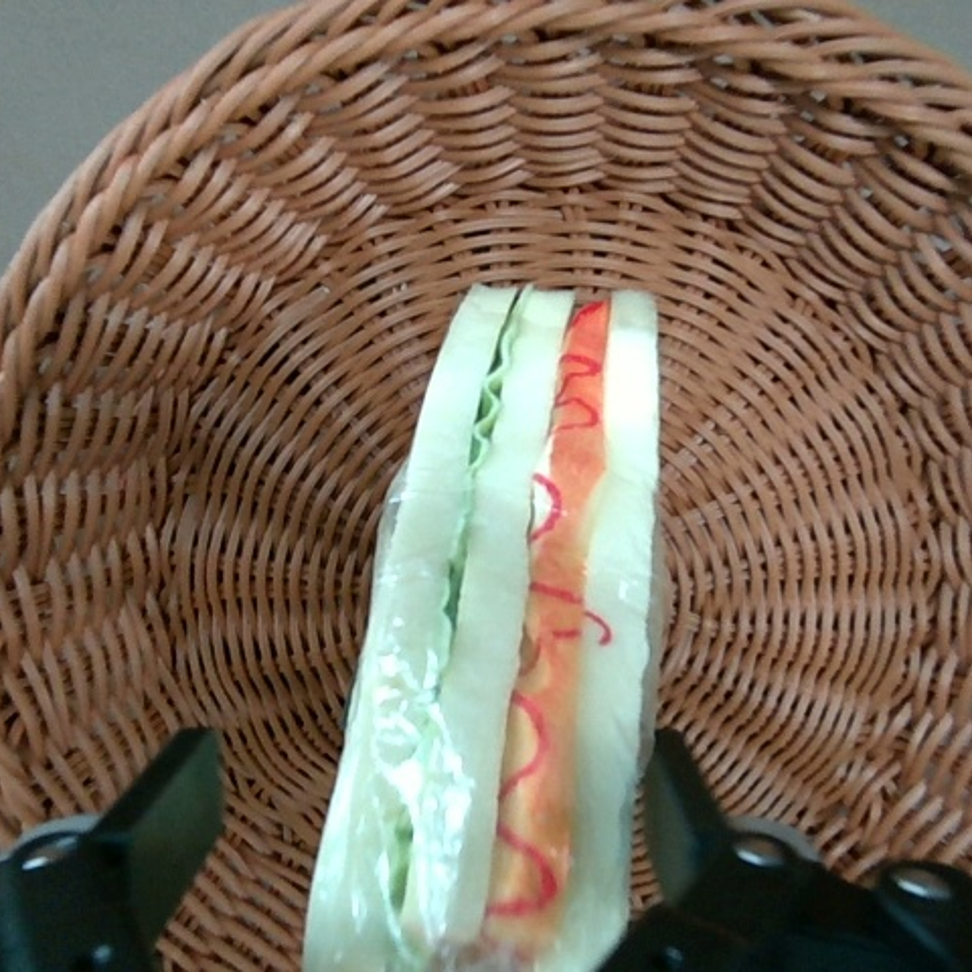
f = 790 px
In the left-right direction, the basket near (144, 507) is displaced from the claw by 3.3 inches left.
In the gripper's forward direction, the gap from the tips to the basket near (144, 507) measures 2.3 inches.
The vertical component of the basket near (144, 507)'s offset from the gripper axis, in the wrist image, is 1.6 inches up.
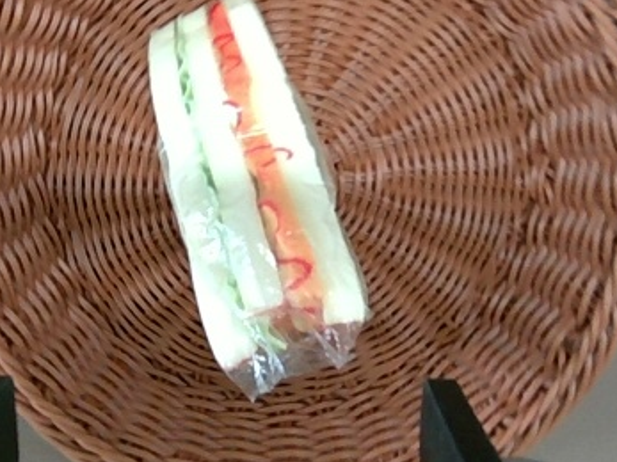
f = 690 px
In the left-right direction, the sandwich near (251, 205) is displaced from the claw by 0.2 inches right.
In the gripper's forward direction, the gap from the tips to the sandwich near (251, 205) measures 2.5 inches.
The vertical component of the sandwich near (251, 205)'s offset from the gripper axis, in the wrist image, is 1.2 inches up.
